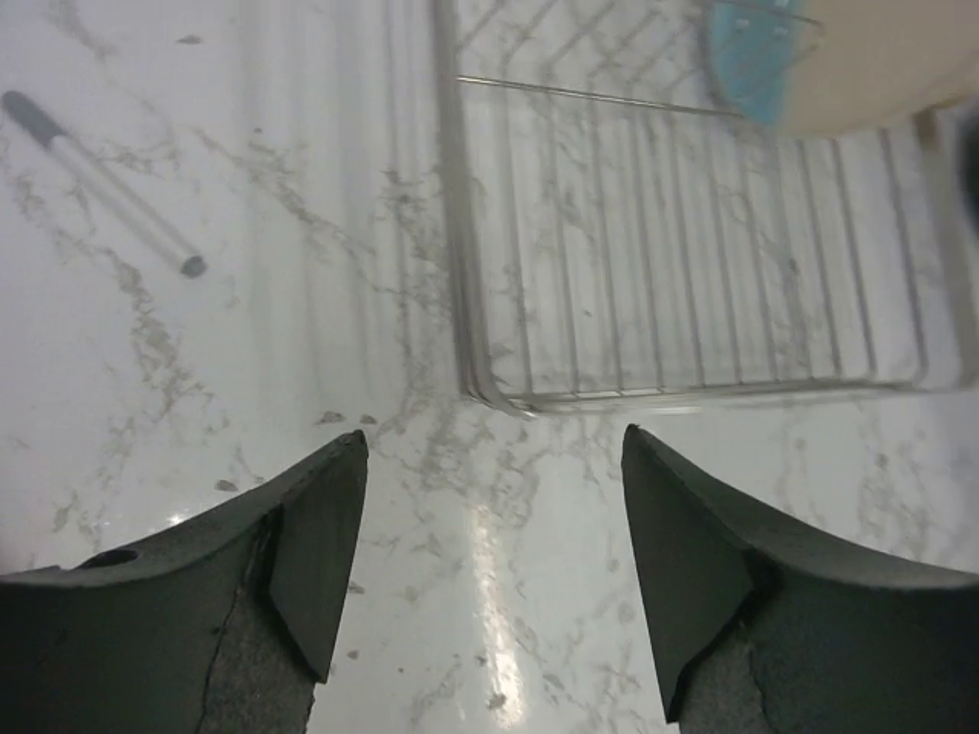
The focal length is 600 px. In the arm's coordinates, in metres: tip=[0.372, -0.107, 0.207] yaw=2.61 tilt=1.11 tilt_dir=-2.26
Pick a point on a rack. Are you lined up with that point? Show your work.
Rack: pixel (658, 253)
Where the gripper would land if lowered straight down: (388, 472)
Error right in the image: about 0.182 m
Error up in the image: about 0.152 m
Image right, in the arm's axes = (cos(yaw), sin(yaw)) = (cos(2.61), sin(2.61)) = (-0.862, 0.507)
Image up, in the arm's axes = (-sin(yaw), cos(yaw)) = (-0.507, -0.862)
Move = error right * image right + error up * image up = 0.182 * (-0.862, 0.507) + 0.152 * (-0.507, -0.862) = (-0.234, -0.039) m
New position = tip + move = (0.372, -0.107) + (-0.234, -0.039) = (0.138, -0.146) m
Length of the move = sqrt((-0.234)^2 + (-0.039)^2) = 0.237 m
Lined up (within 0.02 m)? 0.237 >= 0.02, so no
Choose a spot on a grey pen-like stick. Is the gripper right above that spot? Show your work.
Grey pen-like stick: pixel (158, 233)
Where the gripper would land if lowered straight down: (388, 472)
Error right in the image: about -0.126 m
Error up in the image: about 0.123 m
Image right, in the arm's axes = (cos(yaw), sin(yaw)) = (cos(2.61), sin(2.61)) = (-0.862, 0.507)
Image up, in the arm's axes = (-sin(yaw), cos(yaw)) = (-0.507, -0.862)
Move = error right * image right + error up * image up = -0.126 * (-0.862, 0.507) + 0.123 * (-0.507, -0.862) = (0.046, -0.170) m
New position = tip + move = (0.372, -0.107) + (0.046, -0.170) = (0.418, -0.277) m
Length of the move = sqrt(0.046^2 + (-0.170)^2) = 0.176 m
Lined up (within 0.02 m)? 0.176 >= 0.02, so no
